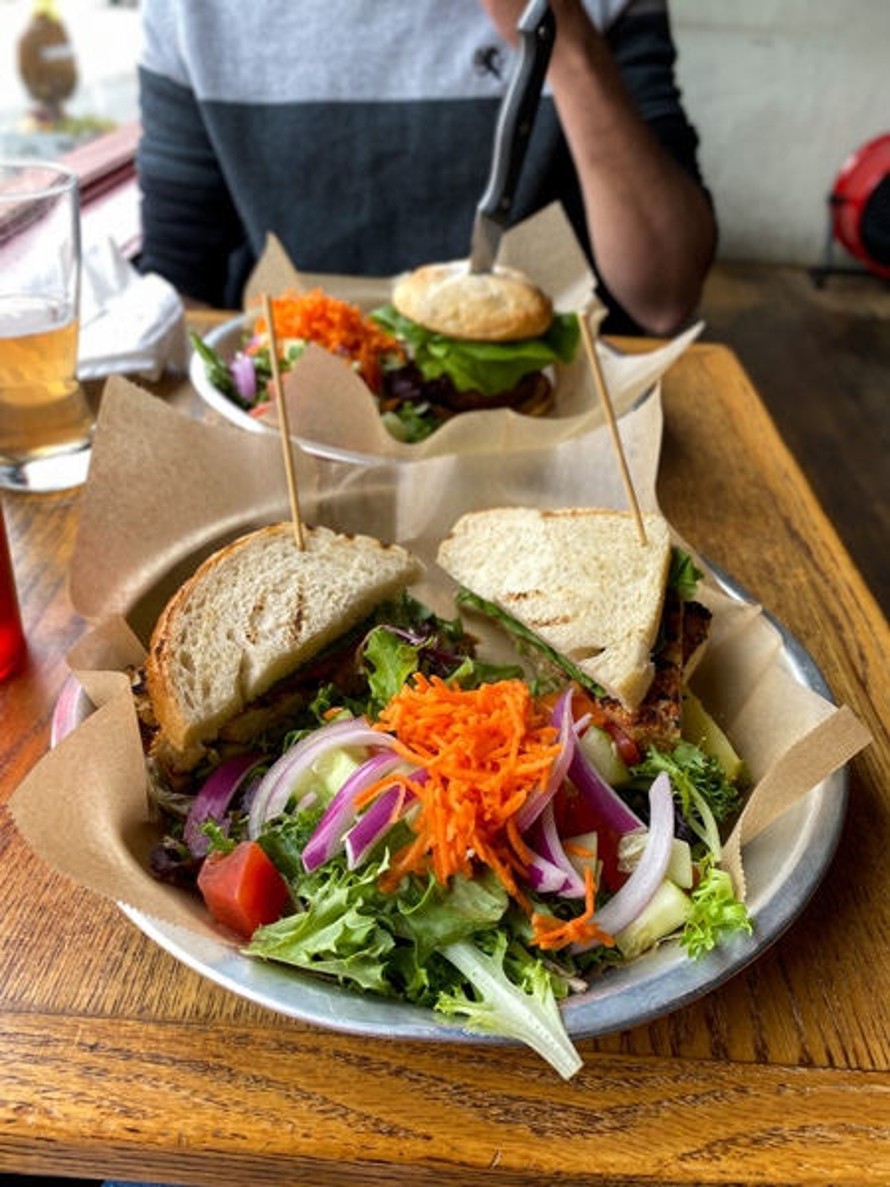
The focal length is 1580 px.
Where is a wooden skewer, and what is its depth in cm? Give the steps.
Location: (283, 424)
Edges: (266, 293), (301, 550)
Span in the image = sqrt((301 - 266)^2 + (550 - 293)^2) = 259 px
True span: about 9.6 cm
Depth = focal length * true span / span in the image = 1580 * 9.6 / 259 = 58.6 cm
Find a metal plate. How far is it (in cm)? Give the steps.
Location: (616, 988)
Edges: (177, 958), (823, 869)
Span in the image = sqrt((823 - 177)^2 + (958 - 869)^2) = 652 px
True span: about 18.3 cm
Depth = focal length * true span / span in the image = 1580 * 18.3 / 652 = 44.3 cm
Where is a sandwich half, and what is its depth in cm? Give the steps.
Location: (260, 636)
Edges: (149, 752), (372, 539)
Span in the image = sqrt((372 - 149)^2 + (752 - 539)^2) = 308 px
True span: about 11.0 cm
Depth = focal length * true span / span in the image = 1580 * 11.0 / 308 = 56.4 cm
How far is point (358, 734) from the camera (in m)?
0.506
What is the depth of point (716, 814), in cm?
51.2
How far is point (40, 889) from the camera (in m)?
0.499
